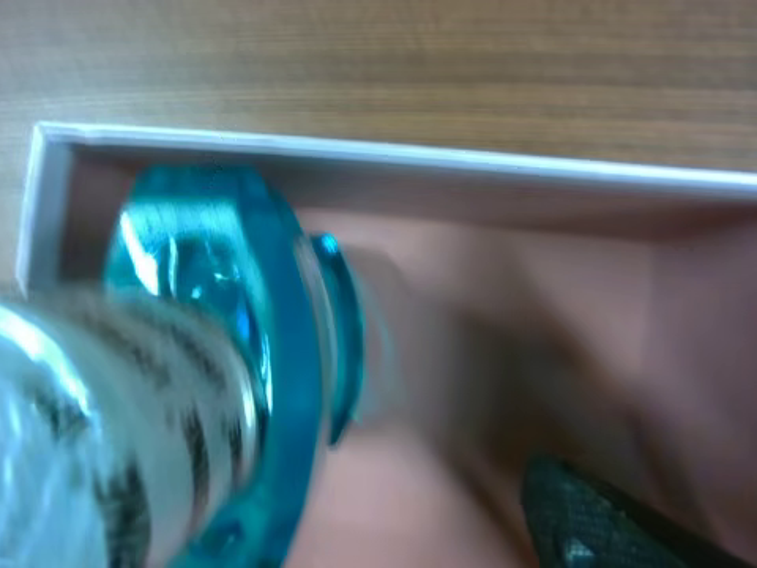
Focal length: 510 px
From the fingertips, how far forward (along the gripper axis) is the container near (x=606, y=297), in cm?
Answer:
10.7
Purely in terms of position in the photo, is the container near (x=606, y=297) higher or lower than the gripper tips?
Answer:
higher
